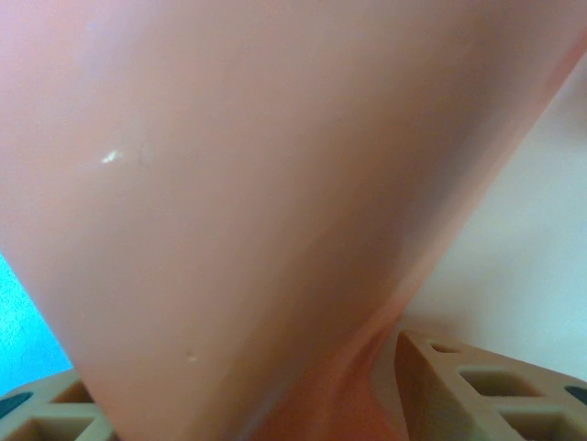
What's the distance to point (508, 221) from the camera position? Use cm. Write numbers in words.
nine centimetres
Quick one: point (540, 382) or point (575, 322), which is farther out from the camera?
point (575, 322)
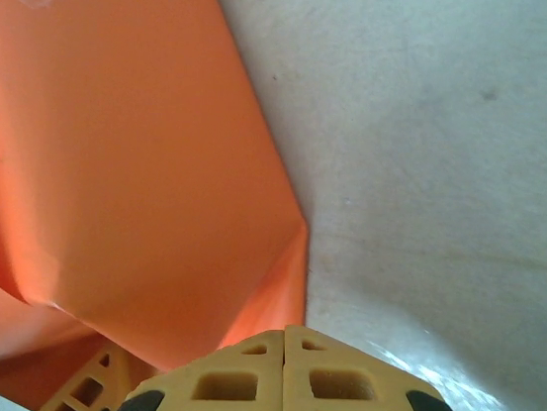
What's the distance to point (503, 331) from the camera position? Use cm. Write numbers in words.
eight centimetres
